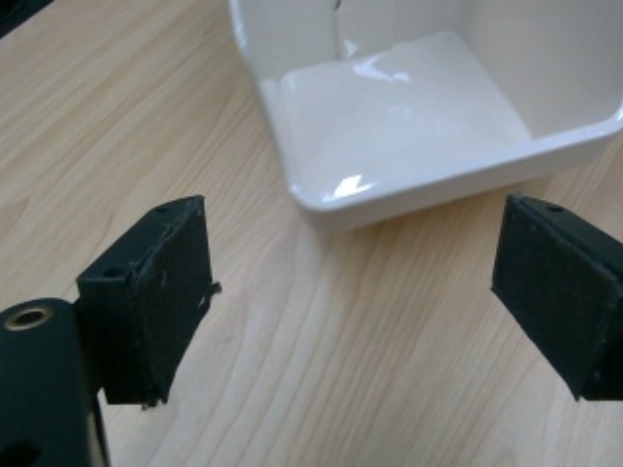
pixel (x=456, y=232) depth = 20.7 centimetres
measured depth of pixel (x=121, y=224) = 24.6 centimetres
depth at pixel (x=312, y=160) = 24.5 centimetres
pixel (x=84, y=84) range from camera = 32.5 centimetres
